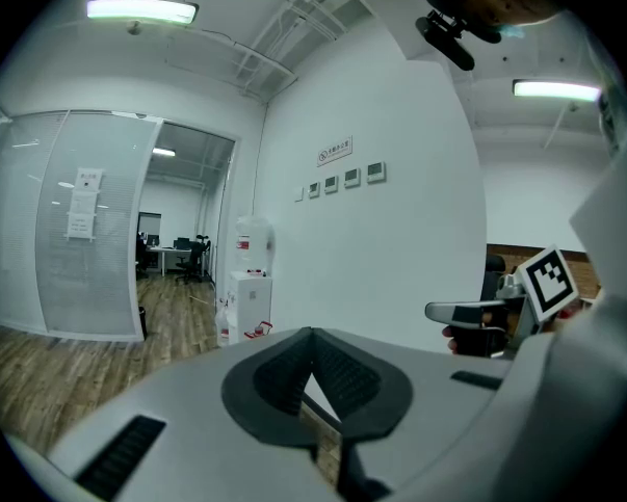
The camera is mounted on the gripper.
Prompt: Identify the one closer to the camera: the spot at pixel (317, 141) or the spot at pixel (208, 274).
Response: The spot at pixel (317, 141)

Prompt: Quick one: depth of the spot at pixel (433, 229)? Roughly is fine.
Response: 477 mm

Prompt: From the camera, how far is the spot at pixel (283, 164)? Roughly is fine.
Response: 1223 mm

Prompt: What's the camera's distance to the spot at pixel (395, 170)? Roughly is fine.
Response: 576 mm

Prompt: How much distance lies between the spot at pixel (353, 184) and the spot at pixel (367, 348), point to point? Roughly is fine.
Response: 765 mm

